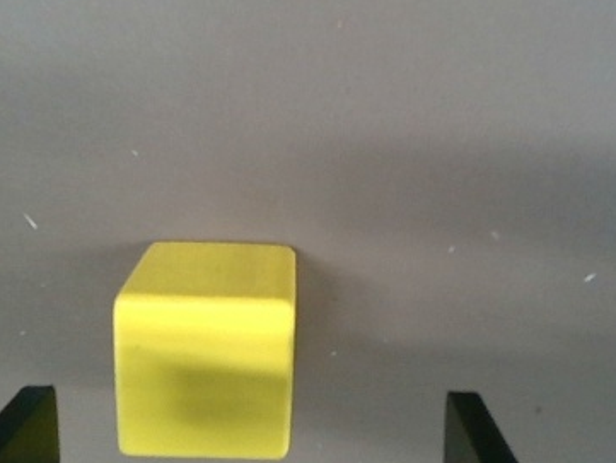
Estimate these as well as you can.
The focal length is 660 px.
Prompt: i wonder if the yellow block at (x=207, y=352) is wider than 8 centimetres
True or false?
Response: False

